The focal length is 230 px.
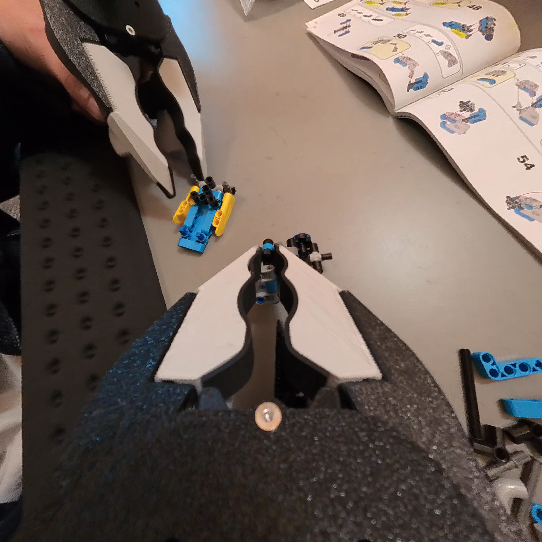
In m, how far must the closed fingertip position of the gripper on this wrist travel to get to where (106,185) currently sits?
0.181

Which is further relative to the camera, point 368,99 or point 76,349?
point 368,99

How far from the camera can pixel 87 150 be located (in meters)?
0.234

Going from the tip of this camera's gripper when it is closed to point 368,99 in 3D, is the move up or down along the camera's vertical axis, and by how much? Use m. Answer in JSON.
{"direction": "up", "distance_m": 0.155}

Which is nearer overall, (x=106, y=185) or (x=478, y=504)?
(x=478, y=504)

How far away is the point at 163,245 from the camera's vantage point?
20.8 cm

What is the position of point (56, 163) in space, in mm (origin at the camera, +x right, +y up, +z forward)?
(-215, 108, 228)

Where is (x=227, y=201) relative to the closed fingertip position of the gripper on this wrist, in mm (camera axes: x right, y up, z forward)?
(-37, 45, 46)

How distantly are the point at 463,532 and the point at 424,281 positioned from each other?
151 mm

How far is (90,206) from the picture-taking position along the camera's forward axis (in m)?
0.207

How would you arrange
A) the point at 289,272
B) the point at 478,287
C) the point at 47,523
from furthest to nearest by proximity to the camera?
the point at 478,287
the point at 289,272
the point at 47,523

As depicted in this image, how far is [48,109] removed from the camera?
22.3cm

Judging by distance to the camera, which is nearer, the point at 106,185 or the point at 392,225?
the point at 392,225

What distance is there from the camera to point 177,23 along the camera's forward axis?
1.096 ft

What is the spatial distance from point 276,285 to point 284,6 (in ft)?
1.302

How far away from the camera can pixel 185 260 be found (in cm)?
19.9

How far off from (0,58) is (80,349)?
0.786 feet

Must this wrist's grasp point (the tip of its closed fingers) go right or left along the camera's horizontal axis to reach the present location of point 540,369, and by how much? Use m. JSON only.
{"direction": "right", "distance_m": 0.152}

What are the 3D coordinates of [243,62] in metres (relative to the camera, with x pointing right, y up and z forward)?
(-0.034, 0.255, 0.279)

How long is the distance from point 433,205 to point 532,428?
0.148 m

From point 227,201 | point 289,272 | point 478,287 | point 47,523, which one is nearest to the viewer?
point 47,523

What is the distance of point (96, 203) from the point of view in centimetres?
20.8

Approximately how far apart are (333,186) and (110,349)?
0.215 m

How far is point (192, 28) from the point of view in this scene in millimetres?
323

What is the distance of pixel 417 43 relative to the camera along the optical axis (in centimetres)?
20.7

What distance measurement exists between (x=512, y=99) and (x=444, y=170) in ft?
0.250

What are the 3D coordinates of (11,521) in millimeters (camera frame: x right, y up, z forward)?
(-154, -148, 135)
